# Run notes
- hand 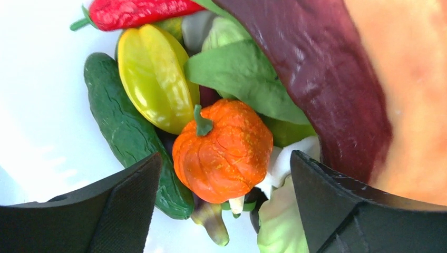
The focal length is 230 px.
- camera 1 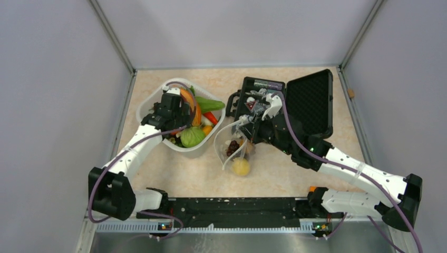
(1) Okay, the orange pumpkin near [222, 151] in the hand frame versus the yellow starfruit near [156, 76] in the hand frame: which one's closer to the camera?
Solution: orange pumpkin
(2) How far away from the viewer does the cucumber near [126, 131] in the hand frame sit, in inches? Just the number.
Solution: 7.3
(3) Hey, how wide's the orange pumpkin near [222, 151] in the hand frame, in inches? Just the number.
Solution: 2.7
